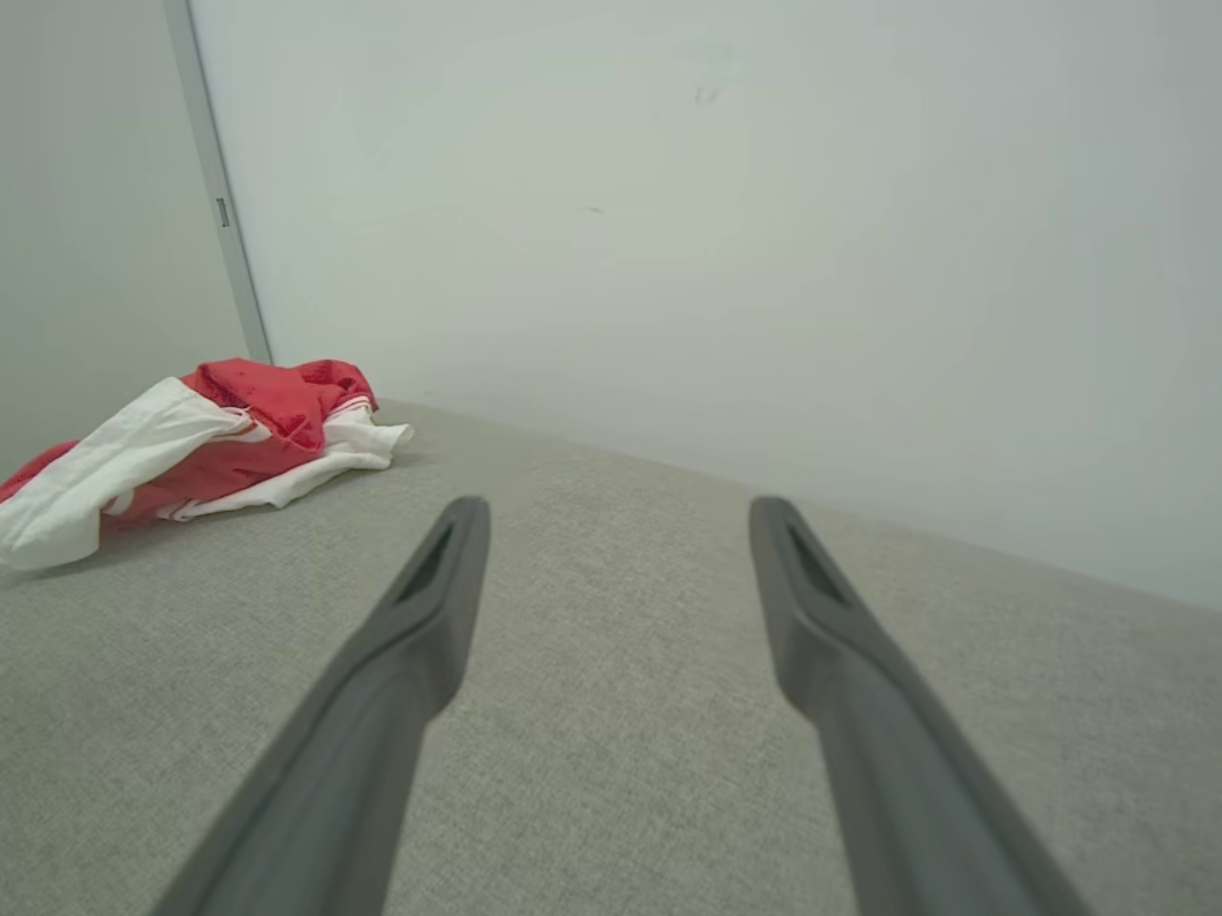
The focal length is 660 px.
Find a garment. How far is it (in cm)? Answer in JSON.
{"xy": [241, 433], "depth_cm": 39.6}
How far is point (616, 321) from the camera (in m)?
0.662
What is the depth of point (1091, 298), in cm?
44.5
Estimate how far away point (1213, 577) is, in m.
0.464
